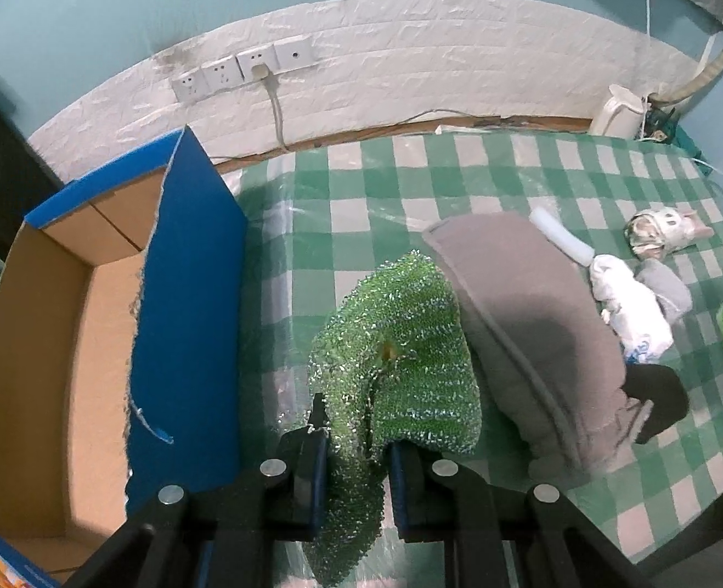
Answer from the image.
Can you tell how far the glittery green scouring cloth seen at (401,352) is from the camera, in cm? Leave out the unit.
11.2

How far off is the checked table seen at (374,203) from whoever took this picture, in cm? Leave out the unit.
27.4

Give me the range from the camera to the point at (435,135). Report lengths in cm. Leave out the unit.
29.4

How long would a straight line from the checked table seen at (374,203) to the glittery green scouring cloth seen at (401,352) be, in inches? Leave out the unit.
7.4

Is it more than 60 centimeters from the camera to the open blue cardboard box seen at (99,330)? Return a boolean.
False

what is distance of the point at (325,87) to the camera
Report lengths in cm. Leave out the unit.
70.6

